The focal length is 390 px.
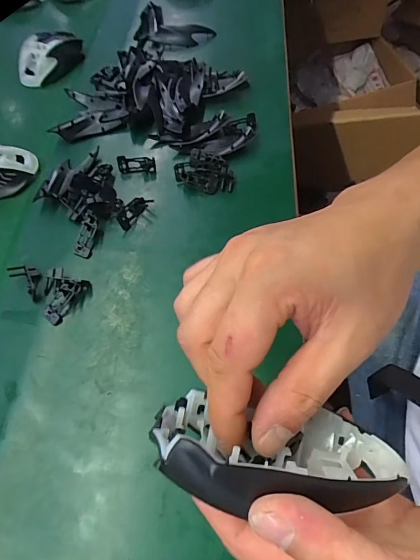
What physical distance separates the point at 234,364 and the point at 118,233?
280mm

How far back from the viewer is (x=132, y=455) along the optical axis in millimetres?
308

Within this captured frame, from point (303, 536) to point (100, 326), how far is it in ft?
0.876

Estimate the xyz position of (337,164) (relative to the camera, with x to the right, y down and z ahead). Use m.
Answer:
(0.336, -0.305, 1.028)

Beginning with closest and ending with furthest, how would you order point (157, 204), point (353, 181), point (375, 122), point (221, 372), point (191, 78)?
point (221, 372) → point (157, 204) → point (191, 78) → point (375, 122) → point (353, 181)

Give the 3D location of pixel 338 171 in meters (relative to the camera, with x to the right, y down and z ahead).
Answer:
(0.345, -0.291, 1.042)

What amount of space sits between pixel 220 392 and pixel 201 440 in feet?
0.142

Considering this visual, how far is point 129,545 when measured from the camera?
278mm

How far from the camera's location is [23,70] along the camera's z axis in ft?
1.804

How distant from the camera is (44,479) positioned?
299 millimetres

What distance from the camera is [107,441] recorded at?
0.314 metres

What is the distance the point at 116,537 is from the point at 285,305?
0.229 m

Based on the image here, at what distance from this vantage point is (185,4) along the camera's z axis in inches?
24.91

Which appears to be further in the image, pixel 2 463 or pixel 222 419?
pixel 2 463

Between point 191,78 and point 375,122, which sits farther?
point 375,122

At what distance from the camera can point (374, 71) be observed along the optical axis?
1399mm

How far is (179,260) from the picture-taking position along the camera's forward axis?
400 mm

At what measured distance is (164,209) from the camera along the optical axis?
43.0 cm

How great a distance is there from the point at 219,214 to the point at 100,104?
229mm

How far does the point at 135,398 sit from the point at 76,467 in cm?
6.7

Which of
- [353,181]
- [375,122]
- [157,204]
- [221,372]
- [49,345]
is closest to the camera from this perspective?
[221,372]

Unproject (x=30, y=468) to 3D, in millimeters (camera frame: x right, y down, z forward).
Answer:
(-140, 146, 303)

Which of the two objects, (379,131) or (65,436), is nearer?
(65,436)
